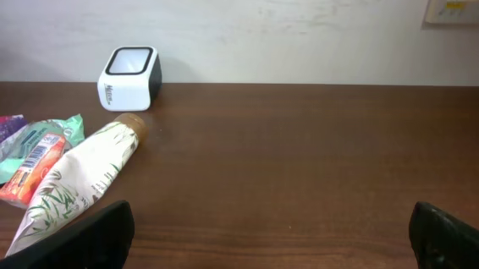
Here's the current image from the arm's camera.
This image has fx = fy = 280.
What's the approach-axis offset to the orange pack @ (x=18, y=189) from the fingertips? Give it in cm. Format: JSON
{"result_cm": 14.2}
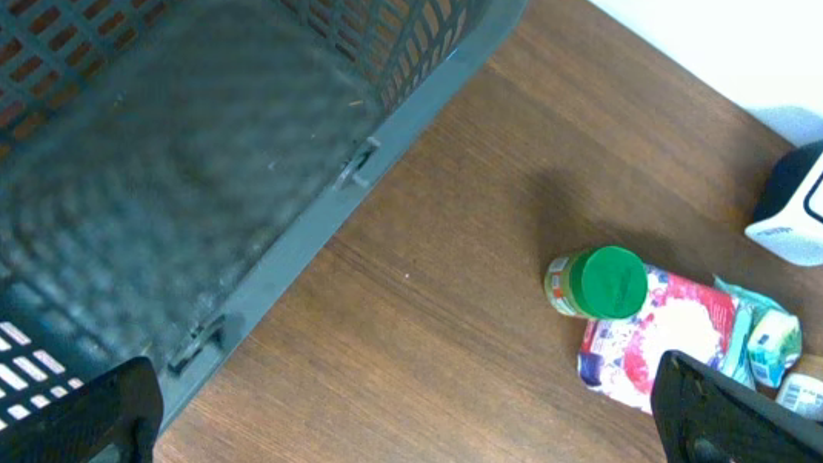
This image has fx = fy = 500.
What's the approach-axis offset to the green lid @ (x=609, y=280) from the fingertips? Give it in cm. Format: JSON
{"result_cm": 30.4}
